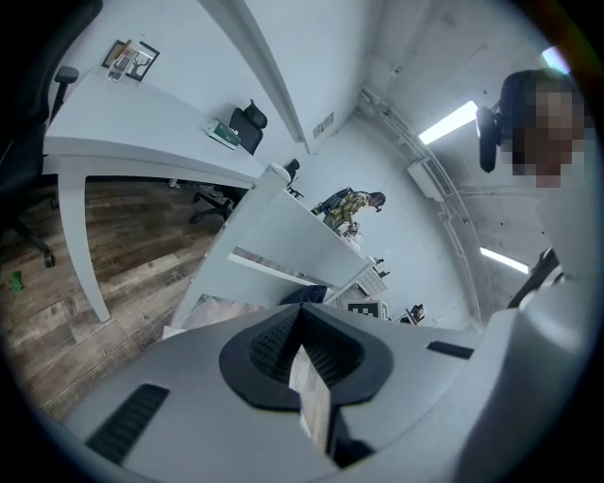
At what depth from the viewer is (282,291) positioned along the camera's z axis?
273 mm

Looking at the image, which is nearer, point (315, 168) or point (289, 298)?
point (289, 298)

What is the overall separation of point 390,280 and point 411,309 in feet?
3.32

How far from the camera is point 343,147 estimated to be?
9.022 feet

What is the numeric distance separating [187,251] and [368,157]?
3.48m

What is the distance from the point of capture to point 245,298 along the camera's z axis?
0.802 ft

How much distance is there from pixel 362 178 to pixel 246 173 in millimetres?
3016

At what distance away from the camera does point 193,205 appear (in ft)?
3.80

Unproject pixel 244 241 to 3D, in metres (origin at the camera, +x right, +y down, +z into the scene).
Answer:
(-0.071, 0.004, 0.175)

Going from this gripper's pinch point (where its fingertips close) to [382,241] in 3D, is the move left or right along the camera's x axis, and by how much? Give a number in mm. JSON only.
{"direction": "right", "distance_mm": 1865}

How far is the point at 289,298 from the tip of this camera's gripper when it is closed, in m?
0.20

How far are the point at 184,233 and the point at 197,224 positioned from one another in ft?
0.58

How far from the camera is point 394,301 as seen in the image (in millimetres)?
3166

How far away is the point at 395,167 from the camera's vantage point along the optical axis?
2617mm

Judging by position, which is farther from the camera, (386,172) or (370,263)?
(386,172)

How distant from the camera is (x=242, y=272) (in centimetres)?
20.5

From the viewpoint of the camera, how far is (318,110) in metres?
1.66

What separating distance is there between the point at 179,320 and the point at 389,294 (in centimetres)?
409.3

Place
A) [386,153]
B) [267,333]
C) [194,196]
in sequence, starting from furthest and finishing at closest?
[386,153], [194,196], [267,333]

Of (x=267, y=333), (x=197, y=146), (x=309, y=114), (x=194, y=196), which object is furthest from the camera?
(x=309, y=114)

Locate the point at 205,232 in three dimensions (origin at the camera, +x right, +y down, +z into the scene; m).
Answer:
(-0.795, -0.048, 1.058)

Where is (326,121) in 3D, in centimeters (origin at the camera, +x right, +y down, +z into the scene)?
(44.9, -206.7, 207.1)

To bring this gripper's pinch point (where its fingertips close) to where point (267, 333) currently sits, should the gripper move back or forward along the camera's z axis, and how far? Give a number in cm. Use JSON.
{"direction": "back", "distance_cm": 3.5}

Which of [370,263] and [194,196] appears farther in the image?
[194,196]

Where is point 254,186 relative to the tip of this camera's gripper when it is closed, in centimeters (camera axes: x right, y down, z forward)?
(-5.9, -11.1, 3.9)

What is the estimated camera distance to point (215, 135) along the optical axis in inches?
17.51

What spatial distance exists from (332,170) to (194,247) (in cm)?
292.6
